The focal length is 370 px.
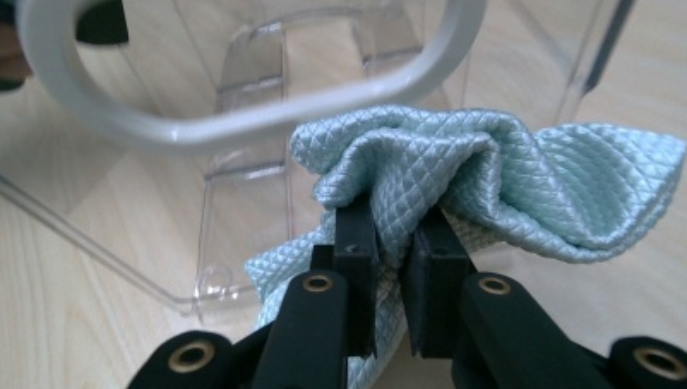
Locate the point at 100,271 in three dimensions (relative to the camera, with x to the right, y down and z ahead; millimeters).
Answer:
(-124, 39, 189)

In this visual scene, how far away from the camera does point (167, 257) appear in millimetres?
187

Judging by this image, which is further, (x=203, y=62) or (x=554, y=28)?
(x=203, y=62)

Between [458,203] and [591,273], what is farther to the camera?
[591,273]

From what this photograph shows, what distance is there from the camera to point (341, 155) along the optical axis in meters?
0.091

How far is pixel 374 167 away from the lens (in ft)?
0.294

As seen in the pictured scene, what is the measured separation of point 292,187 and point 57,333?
0.128m

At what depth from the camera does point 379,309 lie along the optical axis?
91 mm

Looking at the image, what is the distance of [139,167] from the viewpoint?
0.235 m

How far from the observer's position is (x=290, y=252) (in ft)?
0.361

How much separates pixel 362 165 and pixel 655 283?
131 mm

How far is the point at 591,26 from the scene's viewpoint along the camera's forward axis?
0.244 metres

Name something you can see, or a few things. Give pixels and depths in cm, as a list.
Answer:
- cloth (514, 172): 8.5 cm

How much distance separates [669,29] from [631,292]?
0.190 m

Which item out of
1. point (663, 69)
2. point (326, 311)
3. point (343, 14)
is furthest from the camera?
point (343, 14)

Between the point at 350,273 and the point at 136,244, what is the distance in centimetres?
16.6

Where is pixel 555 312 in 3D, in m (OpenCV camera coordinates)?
(0.081, 0.045, 0.140)

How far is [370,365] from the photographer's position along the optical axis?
3.54 inches
